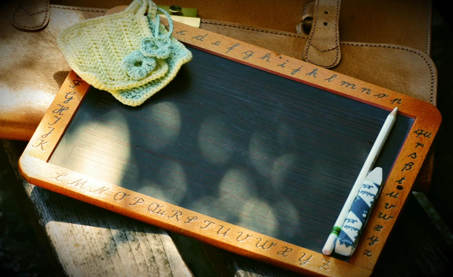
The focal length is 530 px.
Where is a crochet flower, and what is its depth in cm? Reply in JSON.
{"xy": [138, 65], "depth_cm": 42.1}
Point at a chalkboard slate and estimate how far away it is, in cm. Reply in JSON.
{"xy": [234, 147], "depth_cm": 40.8}
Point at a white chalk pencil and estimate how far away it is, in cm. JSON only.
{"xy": [360, 180], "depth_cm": 39.6}
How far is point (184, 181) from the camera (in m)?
0.397
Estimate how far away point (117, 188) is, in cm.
39.0
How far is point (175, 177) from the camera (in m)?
0.397
